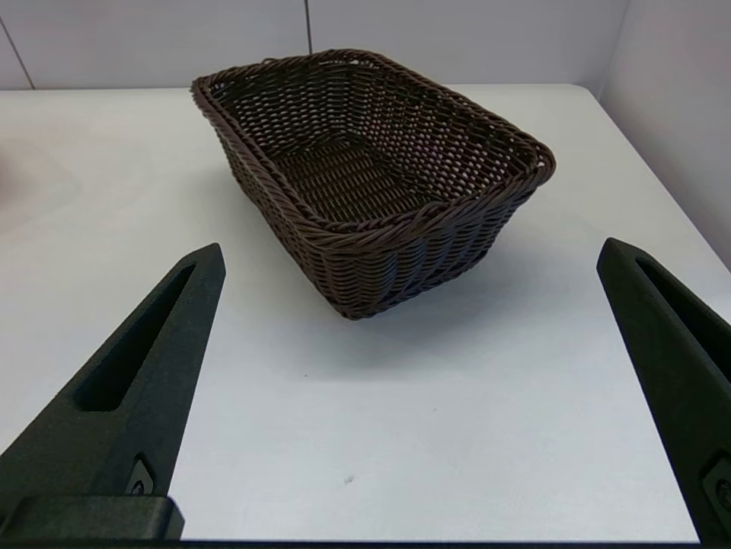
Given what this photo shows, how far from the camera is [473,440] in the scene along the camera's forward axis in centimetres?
28.8

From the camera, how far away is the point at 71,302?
383 mm

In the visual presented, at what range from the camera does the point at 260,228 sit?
0.451m

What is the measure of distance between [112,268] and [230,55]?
0.399m

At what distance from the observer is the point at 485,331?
35.2 cm

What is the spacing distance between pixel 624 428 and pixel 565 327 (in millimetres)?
83

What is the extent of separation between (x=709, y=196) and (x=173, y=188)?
52.5 cm

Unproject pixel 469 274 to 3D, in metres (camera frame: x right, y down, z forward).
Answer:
(0.084, 0.000, 0.399)

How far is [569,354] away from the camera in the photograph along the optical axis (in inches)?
13.14

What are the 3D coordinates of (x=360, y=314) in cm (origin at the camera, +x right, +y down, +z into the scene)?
(-0.4, 2.9, 35.8)

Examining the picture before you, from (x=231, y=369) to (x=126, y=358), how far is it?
0.251 metres

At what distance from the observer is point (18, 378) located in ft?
1.075

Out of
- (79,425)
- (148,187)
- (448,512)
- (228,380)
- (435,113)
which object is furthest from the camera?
(148,187)

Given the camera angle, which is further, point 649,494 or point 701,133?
point 701,133

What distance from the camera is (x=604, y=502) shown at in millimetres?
259

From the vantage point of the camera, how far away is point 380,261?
1.025ft

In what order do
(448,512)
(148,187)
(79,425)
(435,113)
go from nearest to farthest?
(79,425) < (448,512) < (435,113) < (148,187)

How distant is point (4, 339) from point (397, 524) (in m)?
0.309

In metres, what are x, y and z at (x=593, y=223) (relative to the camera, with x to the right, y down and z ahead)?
(0.208, -0.047, 0.447)

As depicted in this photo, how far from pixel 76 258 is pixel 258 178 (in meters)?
0.203

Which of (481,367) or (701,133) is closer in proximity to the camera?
(481,367)

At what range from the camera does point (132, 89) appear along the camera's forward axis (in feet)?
2.350

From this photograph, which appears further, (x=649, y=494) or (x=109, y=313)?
(x=109, y=313)
